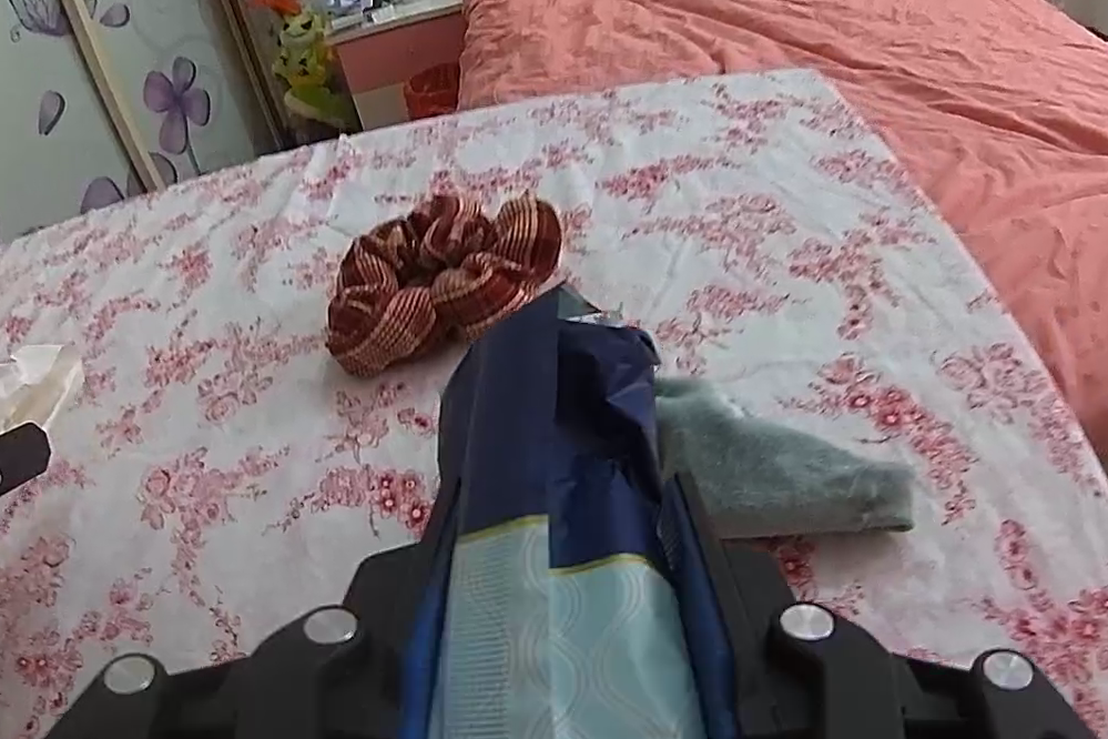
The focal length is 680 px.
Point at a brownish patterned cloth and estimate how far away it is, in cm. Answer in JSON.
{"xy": [393, 263], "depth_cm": 27.2}
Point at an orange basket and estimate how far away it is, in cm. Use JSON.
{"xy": [429, 92], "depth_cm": 178.5}
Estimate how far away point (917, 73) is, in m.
0.995
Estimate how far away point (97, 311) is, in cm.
33.8
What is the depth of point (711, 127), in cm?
36.5
